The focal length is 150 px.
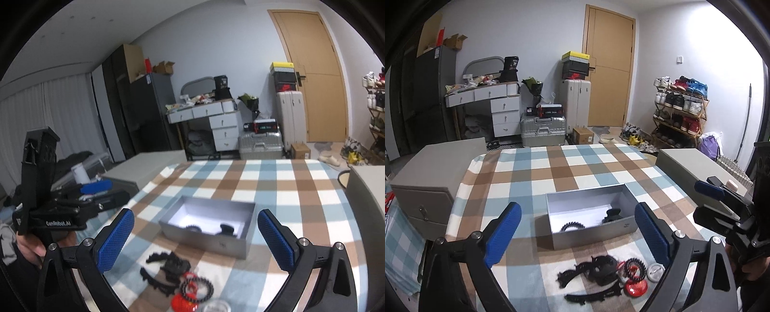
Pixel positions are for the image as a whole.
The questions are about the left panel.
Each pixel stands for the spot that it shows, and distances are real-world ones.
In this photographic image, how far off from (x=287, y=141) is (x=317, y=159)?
16.38 inches

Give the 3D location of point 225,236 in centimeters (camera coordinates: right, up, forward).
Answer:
(4.5, -11.0, 21.3)

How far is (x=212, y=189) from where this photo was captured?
47.0 cm

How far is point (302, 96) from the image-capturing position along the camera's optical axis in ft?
3.734

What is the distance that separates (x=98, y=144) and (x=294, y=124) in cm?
380.8

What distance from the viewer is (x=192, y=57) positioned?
1.863 meters

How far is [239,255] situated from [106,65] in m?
3.454

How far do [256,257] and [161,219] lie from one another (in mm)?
205

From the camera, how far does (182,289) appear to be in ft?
0.579

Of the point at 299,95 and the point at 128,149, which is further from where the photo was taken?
the point at 128,149

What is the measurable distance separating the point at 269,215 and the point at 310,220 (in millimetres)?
262

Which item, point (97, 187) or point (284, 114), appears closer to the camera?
point (97, 187)

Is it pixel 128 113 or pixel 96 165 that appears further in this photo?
pixel 128 113

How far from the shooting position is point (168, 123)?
2.112 m

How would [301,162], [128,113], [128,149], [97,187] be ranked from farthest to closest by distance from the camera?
1. [128,149]
2. [128,113]
3. [301,162]
4. [97,187]

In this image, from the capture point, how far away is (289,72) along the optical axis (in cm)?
116.2

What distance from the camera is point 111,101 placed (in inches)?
94.71

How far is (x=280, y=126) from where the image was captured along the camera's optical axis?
1.512 m

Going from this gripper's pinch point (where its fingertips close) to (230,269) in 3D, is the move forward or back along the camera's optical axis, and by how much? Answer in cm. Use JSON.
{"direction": "forward", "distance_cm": 7.9}

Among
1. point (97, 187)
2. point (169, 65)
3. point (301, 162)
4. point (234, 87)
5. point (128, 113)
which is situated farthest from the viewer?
point (128, 113)

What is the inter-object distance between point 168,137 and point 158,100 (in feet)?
1.956

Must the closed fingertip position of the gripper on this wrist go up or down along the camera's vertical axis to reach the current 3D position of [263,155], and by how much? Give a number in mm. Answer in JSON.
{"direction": "up", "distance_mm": 154}

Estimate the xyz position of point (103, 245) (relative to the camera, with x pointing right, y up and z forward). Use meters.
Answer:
(-0.052, -0.044, 0.062)

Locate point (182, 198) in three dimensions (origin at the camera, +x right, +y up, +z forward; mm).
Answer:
(-36, -78, 360)

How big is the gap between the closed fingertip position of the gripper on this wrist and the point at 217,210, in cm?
21.1

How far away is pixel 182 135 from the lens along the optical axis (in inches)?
89.22

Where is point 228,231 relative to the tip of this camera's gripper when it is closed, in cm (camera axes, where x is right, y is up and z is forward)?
(5.9, -8.7, 12.8)
